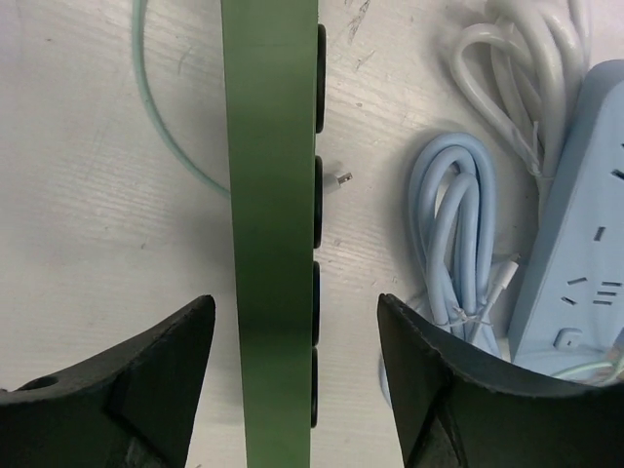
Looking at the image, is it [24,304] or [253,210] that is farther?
[24,304]

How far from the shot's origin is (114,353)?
9.2 centimetres

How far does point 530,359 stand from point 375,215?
125 millimetres

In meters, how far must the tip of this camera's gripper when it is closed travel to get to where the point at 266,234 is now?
0.034

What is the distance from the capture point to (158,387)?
95 millimetres

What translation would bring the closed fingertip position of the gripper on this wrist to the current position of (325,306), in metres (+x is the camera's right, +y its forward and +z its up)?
(0.012, 0.056, -0.013)

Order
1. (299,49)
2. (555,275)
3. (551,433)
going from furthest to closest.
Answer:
(555,275), (299,49), (551,433)

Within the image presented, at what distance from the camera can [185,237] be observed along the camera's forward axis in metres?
0.174

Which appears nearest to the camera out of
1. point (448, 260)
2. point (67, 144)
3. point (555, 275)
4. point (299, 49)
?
point (299, 49)

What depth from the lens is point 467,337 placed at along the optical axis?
0.198 m

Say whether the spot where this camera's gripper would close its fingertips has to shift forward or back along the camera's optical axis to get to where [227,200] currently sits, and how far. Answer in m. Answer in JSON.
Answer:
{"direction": "forward", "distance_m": 0.024}

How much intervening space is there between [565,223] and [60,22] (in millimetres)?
212

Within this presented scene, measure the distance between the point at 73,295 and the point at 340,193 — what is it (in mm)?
132

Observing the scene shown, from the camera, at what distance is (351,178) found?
18.3 cm

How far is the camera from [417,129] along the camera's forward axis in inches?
7.14

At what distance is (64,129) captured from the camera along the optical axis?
14.8cm

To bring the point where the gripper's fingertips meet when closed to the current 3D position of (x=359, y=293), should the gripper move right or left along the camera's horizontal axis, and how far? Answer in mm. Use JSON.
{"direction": "right", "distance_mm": 30}

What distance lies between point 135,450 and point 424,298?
0.168 metres

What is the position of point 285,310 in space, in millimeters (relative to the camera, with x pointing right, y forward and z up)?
(-12, 137, -26)

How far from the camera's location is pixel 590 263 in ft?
0.553

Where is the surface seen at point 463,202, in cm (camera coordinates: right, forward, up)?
(7.2, 18.8, 1.7)

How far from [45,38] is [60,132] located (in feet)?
0.108

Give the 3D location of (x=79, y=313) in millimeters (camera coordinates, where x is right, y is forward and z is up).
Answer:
(-111, 175, -35)

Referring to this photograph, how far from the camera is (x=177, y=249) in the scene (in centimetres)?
17.5

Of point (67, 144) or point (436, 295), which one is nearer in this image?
point (67, 144)

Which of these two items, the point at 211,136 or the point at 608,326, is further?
the point at 608,326

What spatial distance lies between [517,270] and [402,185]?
0.290 feet
